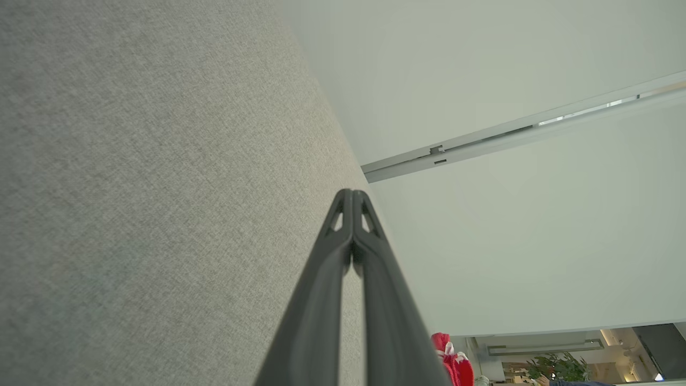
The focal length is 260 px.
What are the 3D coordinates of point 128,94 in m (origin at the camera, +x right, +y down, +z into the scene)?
(-0.109, -0.046, 0.129)

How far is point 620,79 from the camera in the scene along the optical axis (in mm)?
552

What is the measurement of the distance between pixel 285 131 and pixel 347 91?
486 mm

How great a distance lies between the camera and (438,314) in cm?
113.5

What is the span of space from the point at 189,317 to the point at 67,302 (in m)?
0.053

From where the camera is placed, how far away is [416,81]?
635 millimetres

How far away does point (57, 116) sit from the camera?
0.337ft

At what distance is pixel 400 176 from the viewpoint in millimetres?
796

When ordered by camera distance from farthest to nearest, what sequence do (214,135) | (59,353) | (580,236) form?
(580,236), (214,135), (59,353)

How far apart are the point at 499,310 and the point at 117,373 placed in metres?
1.255

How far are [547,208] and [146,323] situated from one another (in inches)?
36.98

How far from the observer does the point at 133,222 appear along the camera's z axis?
121mm

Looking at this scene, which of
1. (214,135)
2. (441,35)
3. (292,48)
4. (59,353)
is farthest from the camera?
(441,35)

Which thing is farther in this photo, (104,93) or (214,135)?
(214,135)

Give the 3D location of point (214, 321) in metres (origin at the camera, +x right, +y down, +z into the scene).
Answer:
(-0.072, 0.078, 0.145)

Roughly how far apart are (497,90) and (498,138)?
0.126 meters

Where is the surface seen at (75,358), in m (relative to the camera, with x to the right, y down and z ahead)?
(-0.103, 0.068, 0.093)

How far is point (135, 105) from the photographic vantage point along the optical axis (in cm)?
13.1

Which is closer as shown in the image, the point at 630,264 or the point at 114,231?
the point at 114,231

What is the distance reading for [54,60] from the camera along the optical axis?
104 millimetres

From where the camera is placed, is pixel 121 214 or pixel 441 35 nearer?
pixel 121 214

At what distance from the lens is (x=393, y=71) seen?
0.630 m

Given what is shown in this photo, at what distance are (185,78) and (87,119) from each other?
6.3 cm
